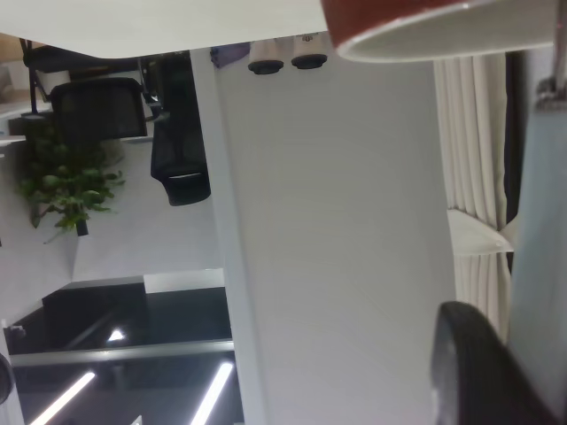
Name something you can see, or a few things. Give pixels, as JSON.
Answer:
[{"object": "pale handle", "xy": [540, 266]}]

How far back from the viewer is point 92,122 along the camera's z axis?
131.23 inches

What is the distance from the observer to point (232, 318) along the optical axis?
1650 millimetres

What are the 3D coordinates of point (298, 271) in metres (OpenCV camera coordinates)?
(0.026, 0.155, 1.594)

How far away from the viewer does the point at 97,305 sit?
17.970ft

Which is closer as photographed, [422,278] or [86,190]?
[422,278]

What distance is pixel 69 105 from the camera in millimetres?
3241

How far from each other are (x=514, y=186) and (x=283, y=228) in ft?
2.17

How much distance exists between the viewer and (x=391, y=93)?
1.49 m

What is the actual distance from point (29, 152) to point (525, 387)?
598.3 cm

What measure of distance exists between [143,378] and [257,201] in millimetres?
3569

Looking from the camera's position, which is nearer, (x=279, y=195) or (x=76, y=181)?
(x=279, y=195)

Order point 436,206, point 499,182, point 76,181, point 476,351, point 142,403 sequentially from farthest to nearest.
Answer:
point 76,181 > point 142,403 > point 436,206 > point 499,182 > point 476,351

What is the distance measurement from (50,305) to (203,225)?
6.008ft

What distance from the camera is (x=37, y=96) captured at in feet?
11.99

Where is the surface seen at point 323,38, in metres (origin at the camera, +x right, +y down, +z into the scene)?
(0.092, -0.483, 1.457)

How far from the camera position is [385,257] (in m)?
1.53

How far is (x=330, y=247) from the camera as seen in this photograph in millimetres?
1566
